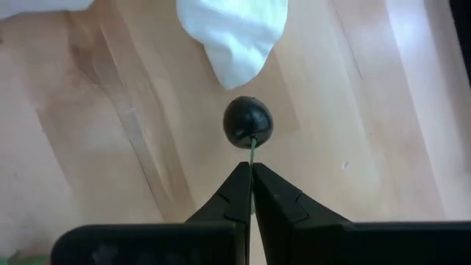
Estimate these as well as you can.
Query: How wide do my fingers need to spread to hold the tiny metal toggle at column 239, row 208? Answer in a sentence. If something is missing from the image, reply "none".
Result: none
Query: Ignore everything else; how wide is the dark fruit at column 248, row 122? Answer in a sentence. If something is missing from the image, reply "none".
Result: It's about 1.0 inches across.
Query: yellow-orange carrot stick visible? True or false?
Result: False
